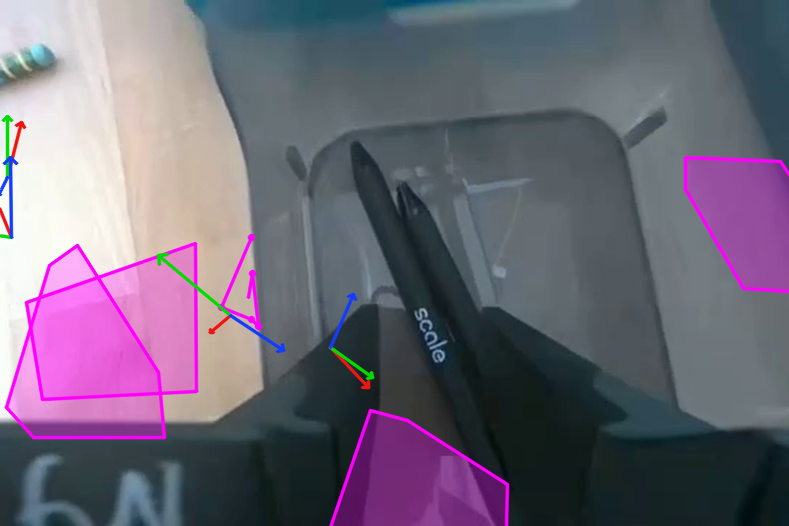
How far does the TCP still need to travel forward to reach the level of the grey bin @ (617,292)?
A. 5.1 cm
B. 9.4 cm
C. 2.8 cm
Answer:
A
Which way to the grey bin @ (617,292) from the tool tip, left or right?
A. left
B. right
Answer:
B
